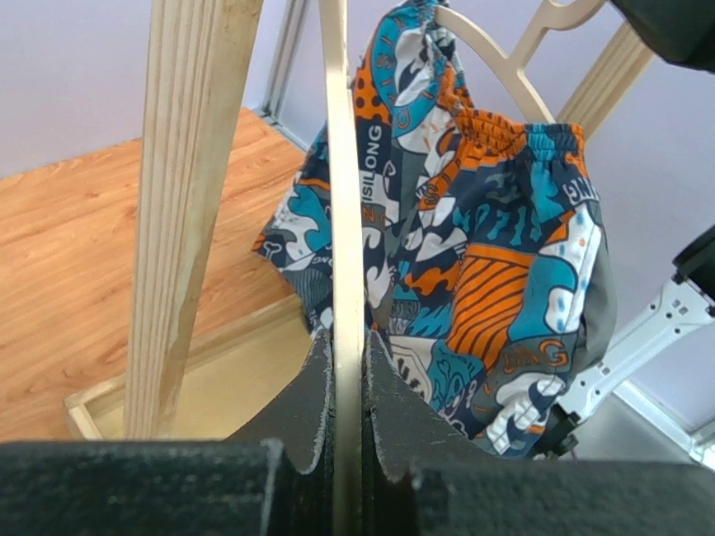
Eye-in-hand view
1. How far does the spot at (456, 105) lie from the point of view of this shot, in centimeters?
45.8 cm
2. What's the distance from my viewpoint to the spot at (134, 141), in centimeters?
92.0 cm
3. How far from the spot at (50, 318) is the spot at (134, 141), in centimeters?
38.7 cm
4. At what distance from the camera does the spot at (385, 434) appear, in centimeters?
8.0 cm
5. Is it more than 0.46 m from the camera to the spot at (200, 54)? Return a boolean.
false
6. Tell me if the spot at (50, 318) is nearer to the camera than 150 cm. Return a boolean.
true
